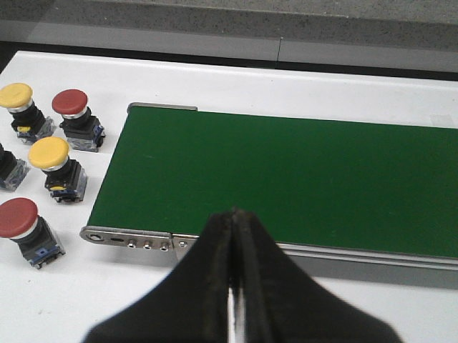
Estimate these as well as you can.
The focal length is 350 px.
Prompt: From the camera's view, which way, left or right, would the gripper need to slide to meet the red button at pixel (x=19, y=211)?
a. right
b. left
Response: b. left

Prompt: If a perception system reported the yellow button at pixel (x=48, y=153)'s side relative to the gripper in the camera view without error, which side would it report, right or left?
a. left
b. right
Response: a. left

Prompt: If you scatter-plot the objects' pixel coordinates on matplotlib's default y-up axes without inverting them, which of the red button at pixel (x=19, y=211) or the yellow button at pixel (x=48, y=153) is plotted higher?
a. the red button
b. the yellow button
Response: a. the red button

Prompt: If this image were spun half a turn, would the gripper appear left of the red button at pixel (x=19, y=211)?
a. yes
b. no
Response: a. yes

